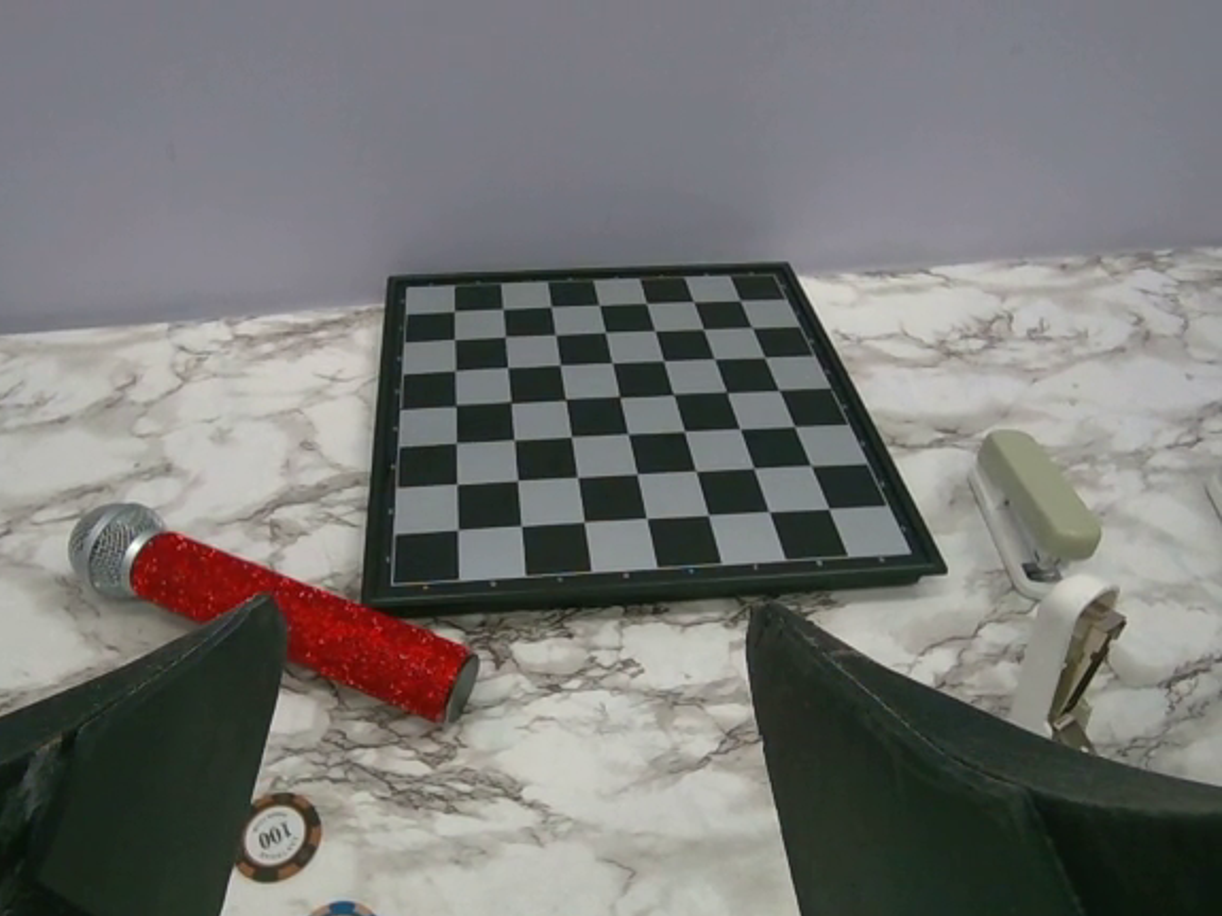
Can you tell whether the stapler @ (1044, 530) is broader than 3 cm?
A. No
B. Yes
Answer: B.
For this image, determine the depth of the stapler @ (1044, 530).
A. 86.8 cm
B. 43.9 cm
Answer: B.
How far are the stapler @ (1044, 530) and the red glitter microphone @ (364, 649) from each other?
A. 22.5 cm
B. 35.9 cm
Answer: B.
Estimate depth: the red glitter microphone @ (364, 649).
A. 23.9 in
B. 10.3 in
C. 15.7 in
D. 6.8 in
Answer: C.
